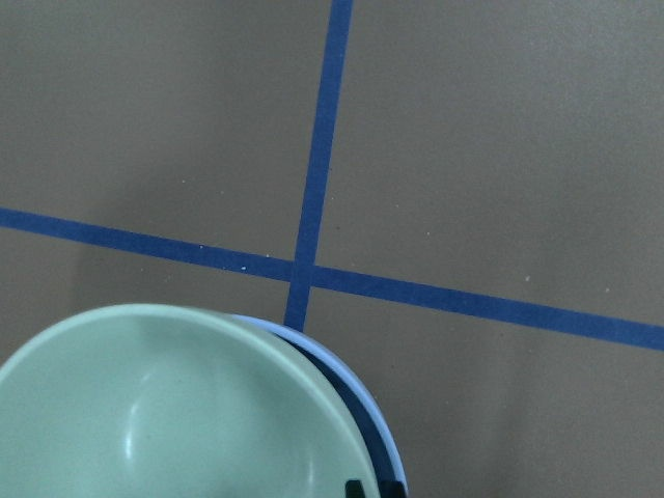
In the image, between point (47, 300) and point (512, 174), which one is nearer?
point (512, 174)

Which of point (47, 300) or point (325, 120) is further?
point (47, 300)

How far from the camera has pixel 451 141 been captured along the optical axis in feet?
0.705

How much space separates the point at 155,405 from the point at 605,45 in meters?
0.244

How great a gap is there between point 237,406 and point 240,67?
0.515ft

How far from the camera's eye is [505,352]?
0.210 m

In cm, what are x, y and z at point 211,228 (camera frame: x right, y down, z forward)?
(-5.9, -0.9, 23.4)

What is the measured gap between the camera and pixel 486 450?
21.1cm

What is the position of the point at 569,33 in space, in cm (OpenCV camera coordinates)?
(10.3, -9.3, 20.7)

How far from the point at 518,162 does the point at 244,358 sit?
0.472 ft

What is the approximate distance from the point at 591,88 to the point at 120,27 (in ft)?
0.745

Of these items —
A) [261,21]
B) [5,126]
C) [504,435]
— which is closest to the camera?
[504,435]

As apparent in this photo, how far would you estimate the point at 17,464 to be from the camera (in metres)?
0.175

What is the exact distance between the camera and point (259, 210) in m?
0.230

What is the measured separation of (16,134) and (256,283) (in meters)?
0.155

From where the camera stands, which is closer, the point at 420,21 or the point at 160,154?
the point at 420,21

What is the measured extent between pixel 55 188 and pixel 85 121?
3.8 centimetres

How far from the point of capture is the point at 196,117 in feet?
0.775

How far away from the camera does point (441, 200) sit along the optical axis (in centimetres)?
21.6

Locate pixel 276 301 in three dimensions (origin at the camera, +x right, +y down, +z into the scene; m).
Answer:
(-0.027, 0.026, 0.228)

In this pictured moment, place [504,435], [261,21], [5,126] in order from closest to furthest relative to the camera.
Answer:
[504,435] < [261,21] < [5,126]

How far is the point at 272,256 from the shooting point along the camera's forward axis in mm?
229

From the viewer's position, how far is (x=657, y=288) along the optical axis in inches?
7.88
